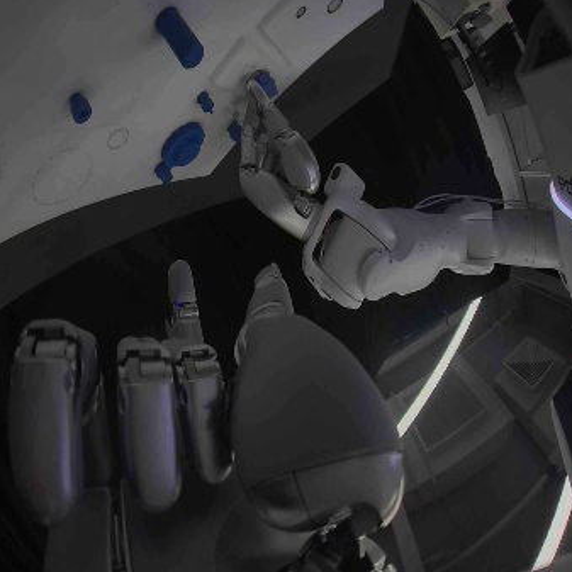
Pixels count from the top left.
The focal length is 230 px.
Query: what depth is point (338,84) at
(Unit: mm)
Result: It's about 440 millimetres away.
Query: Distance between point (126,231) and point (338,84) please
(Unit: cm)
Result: Somewhere around 51 centimetres.
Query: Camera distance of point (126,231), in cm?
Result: About 35 centimetres from the camera.
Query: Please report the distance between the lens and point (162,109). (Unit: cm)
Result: Estimated at 19 centimetres.
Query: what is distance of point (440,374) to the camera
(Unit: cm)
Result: 145 centimetres or so.
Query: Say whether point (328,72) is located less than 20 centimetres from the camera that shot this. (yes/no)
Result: No
